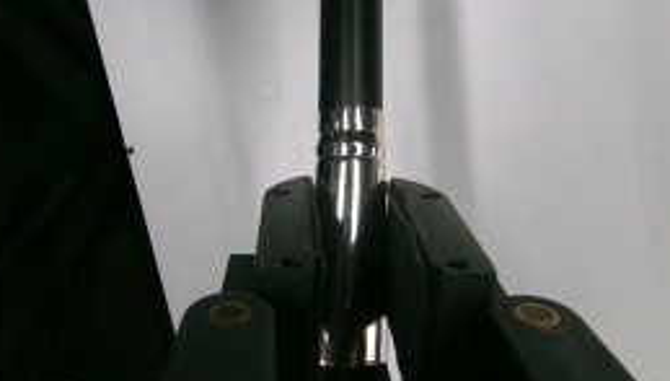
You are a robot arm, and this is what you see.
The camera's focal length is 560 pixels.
How far away does the brush at (x=350, y=50) sit from the point where this was shot?
0.09 meters
Quick one: depth of the spot at pixel (x=324, y=89)?
0.09 meters
Work out how far the spot at pixel (x=218, y=125) is from the camera's viewpoint.
0.19 meters
